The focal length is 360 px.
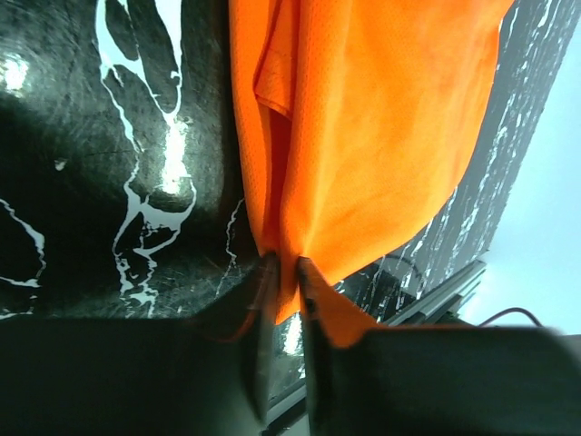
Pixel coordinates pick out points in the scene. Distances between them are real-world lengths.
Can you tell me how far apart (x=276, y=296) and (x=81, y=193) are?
0.262 feet

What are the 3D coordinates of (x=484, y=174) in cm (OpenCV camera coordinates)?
(25.0, -6.0, 45.7)

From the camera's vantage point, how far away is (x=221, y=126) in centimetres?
12.4

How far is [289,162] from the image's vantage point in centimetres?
12.9

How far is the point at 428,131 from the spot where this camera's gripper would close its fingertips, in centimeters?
10.1

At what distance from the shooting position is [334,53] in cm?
11.5

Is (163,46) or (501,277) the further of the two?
(501,277)

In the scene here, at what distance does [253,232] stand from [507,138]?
476 millimetres

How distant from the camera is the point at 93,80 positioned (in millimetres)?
90

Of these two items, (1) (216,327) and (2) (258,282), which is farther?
(2) (258,282)

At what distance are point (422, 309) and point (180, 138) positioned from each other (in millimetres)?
435

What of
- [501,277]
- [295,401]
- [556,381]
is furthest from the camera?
[501,277]

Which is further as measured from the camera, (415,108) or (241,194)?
(415,108)

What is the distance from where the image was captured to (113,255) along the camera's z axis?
0.110 metres

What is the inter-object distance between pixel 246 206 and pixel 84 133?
2.66 inches

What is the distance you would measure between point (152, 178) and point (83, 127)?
0.081ft

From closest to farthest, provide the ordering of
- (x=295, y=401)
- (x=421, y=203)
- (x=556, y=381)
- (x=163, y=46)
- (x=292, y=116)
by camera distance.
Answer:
(x=556, y=381), (x=163, y=46), (x=292, y=116), (x=421, y=203), (x=295, y=401)

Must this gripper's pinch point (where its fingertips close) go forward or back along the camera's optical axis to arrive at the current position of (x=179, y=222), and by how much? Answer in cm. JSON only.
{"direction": "back", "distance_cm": 2.5}

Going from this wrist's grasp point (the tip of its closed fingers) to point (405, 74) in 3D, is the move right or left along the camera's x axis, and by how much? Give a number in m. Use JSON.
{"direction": "right", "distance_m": 0.052}

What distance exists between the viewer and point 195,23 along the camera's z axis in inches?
4.11

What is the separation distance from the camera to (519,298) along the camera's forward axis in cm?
73.9

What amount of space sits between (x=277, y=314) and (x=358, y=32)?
0.117 meters

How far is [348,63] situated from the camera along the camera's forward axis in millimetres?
136

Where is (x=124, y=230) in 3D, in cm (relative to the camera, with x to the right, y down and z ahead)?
(-5.2, 0.3, 11.0)

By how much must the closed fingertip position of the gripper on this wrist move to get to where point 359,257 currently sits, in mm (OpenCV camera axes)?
(35, -1, 26)

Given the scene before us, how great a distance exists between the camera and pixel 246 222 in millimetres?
150

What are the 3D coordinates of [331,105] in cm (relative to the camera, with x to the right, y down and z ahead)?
(1.4, -4.1, 12.5)
